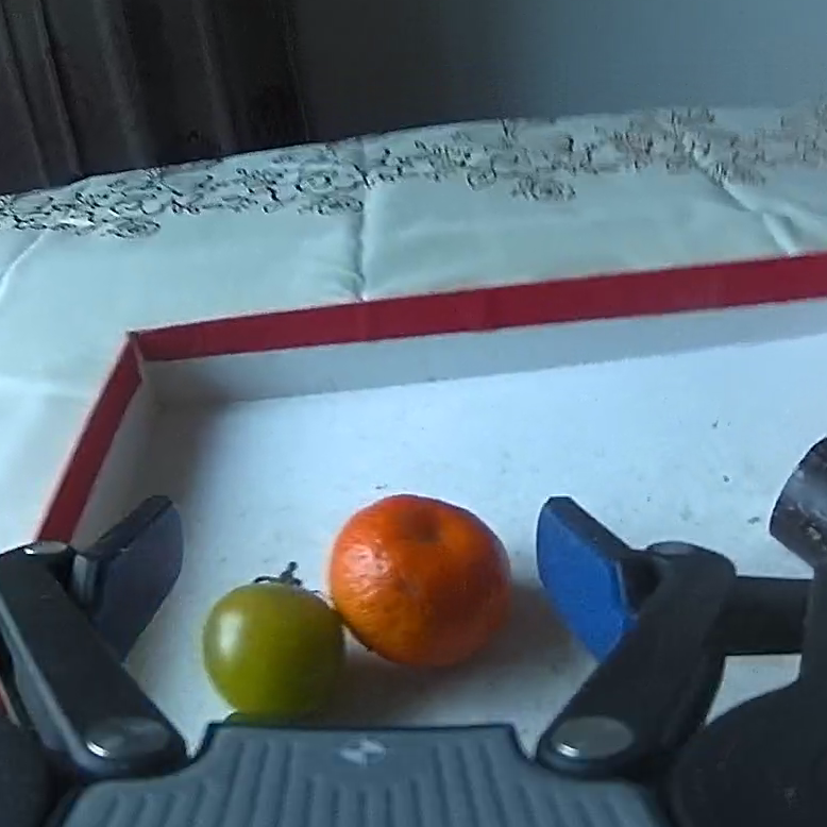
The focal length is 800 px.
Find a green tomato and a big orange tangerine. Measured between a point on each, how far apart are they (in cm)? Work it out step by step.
Green tomato: at (268, 639), depth ≈ 17.1 cm
Big orange tangerine: at (416, 567), depth ≈ 17.9 cm
Gap across the image ≈ 3.8 cm
Depth gap = 17.9 - 17.1 = 0.8 cm
Total distance = sqrt(gap across the image^2 + depth gap^2) = sqrt(3.8^2 + 0.8^2) = 3.9 cm
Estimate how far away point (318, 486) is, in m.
0.26
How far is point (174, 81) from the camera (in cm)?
109.2
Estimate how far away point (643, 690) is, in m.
0.07
